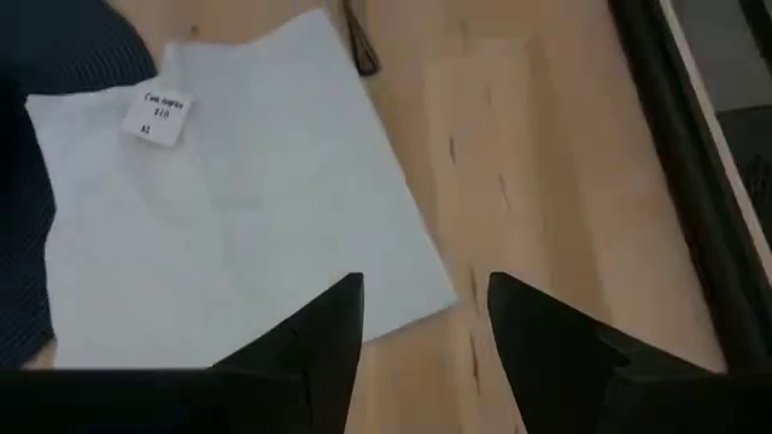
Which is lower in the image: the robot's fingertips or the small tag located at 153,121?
the robot's fingertips
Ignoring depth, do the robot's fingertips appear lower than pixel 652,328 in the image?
no
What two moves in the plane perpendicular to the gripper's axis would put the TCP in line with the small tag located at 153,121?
18.2 centimetres to the left, 2.4 centimetres up
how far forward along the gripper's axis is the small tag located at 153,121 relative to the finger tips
approximately 19.5 centimetres
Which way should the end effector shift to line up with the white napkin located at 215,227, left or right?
left
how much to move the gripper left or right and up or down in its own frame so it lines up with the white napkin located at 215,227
12.3 centimetres to the left, 3.7 centimetres down
